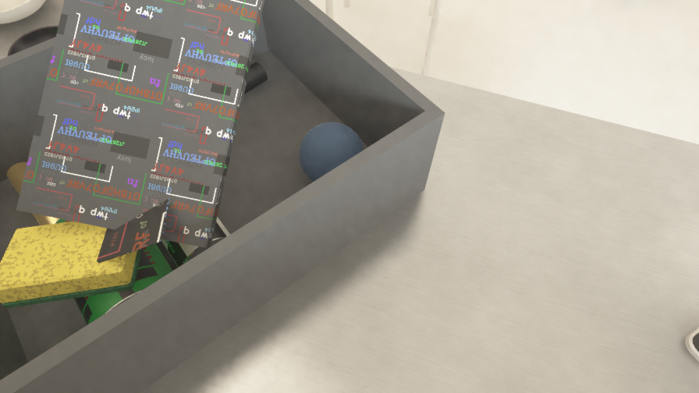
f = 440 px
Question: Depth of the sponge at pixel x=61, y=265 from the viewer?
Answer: 32.4cm

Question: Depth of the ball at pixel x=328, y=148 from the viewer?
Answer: 42.2cm

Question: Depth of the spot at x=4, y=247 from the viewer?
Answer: 43.6cm

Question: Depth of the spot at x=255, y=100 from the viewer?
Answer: 54.1cm

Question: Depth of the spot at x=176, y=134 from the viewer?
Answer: 34.6cm

